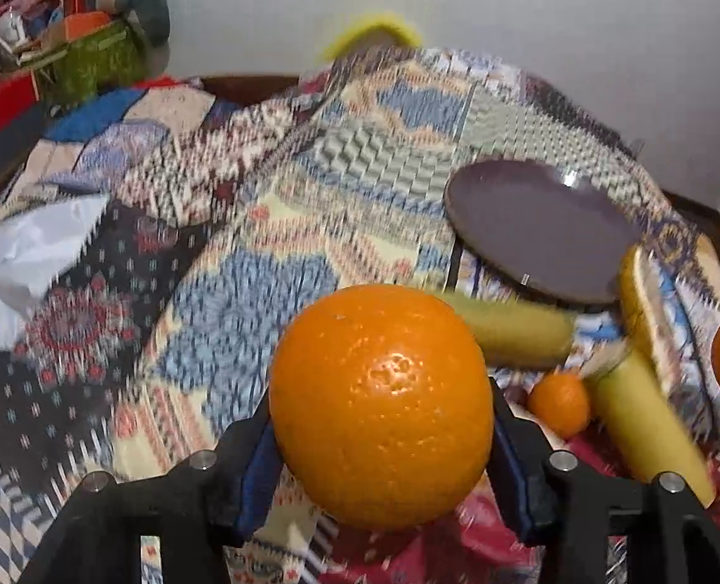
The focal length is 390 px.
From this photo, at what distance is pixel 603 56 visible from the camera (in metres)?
1.120

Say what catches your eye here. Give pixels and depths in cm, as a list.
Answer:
- small tangerine (560, 404): 16.7 cm

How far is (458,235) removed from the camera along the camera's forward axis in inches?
11.35

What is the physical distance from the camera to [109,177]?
577 millimetres

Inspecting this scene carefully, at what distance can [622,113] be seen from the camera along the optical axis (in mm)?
1295

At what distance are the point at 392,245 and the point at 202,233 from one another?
0.469 ft

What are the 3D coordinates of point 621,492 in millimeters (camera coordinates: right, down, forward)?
(53, 42, 59)

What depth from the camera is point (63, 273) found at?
0.813 feet

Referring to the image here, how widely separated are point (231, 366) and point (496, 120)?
477mm

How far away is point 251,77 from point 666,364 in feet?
3.156

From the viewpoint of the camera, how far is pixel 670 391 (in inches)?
7.56

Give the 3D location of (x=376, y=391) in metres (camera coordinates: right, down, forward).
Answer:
(0.003, 0.021, 0.079)

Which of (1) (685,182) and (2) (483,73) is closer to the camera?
(2) (483,73)

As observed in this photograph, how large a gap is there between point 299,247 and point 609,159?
0.514 metres

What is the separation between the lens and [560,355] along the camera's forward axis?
0.661 feet

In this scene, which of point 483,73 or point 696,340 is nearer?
point 696,340

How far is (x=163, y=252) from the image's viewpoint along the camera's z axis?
0.275 meters

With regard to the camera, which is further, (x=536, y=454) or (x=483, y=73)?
(x=483, y=73)
